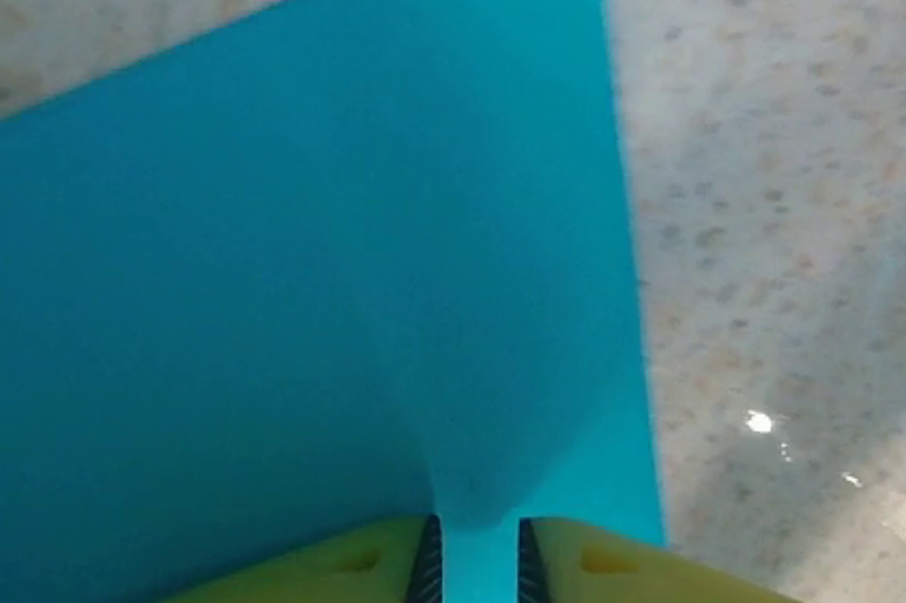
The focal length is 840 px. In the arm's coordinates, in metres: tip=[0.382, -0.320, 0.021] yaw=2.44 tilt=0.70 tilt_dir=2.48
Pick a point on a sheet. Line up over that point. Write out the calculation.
Sheet: at (213, 295)
Where the gripper would land: (446, 526)
Error right in the picture ~ -0.023 m
Error up in the picture ~ 0.038 m
Picture right, in the arm's axes = (cos(yaw), sin(yaw)) = (cos(2.44), sin(2.44)) = (-0.764, 0.645)
Picture up, in the arm's axes = (-sin(yaw), cos(yaw)) = (-0.645, -0.764)
Move = error right * picture right + error up * picture up = -0.023 * (-0.764, 0.645) + 0.038 * (-0.645, -0.764) = (-0.007, -0.044) m
Goal = tip + move = (0.382, -0.320) + (-0.007, -0.044) = (0.375, -0.364) m
Length of the move = sqrt((-0.007)**2 + (-0.044)**2) = 0.045 m
Already lined up (within 0.02 m)? 0.045 >= 0.02, so no
